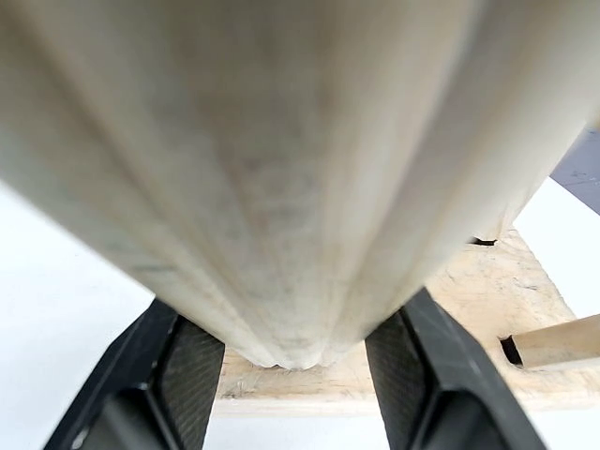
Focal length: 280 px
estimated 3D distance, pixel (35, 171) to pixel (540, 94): 6.7 cm.
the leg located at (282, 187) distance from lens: 4.1 cm.
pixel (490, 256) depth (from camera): 19.5 cm.
